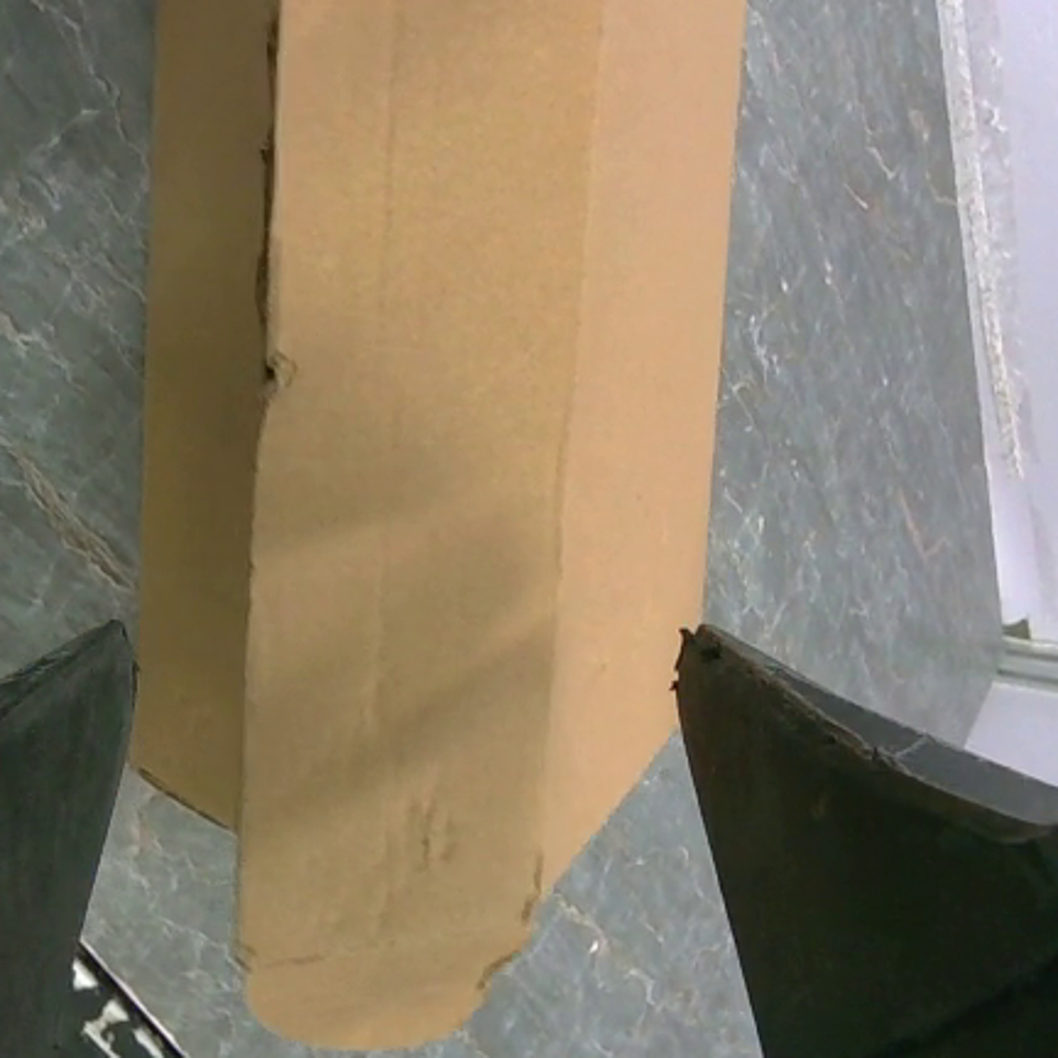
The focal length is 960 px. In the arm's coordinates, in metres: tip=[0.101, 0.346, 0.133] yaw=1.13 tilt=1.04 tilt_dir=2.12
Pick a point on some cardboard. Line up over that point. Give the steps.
Cardboard: at (444, 167)
Spot straight below the gripper: (333, 638)
Gap right in the picture ≈ 0.017 m
Gap up in the picture ≈ 0.079 m
Picture right, in the arm's axes = (cos(yaw), sin(yaw)) = (cos(1.13), sin(1.13)) = (0.427, 0.904)
Picture up, in the arm's axes = (-sin(yaw), cos(yaw)) = (-0.904, 0.427)
Move = gap right × picture right + gap up × picture up = 0.017 × (0.427, 0.904) + 0.079 × (-0.904, 0.427) = (-0.064, 0.049) m
Target = tip + move = (0.101, 0.346) + (-0.064, 0.049) = (0.037, 0.395) m
Distance to move = √((-0.064)² + 0.049²) = 0.081 m
Already lined up (within 0.02 m)? 0.081 ≥ 0.02, so no
